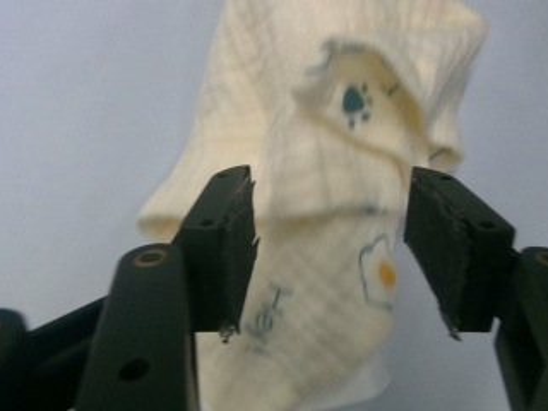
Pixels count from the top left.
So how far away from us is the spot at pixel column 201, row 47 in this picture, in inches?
approximately 7.4 inches
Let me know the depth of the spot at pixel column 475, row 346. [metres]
approximately 0.155 metres
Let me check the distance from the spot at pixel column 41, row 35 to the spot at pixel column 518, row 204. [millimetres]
approximately 247 millimetres
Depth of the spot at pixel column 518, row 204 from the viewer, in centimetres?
approximately 16.3 centimetres
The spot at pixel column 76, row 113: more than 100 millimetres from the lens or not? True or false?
true
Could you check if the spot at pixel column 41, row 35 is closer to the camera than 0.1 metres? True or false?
false
